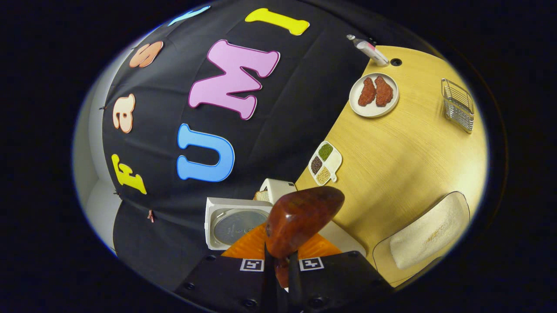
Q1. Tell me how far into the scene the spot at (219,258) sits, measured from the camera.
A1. It's roughly 0.061 m from the lens.

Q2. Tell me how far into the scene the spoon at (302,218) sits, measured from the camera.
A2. It's roughly 0.063 m from the lens.

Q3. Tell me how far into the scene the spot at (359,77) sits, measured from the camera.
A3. It's roughly 0.510 m from the lens.

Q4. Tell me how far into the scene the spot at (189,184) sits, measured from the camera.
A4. It's roughly 0.632 m from the lens.

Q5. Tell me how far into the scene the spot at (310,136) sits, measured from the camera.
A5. It's roughly 0.671 m from the lens.

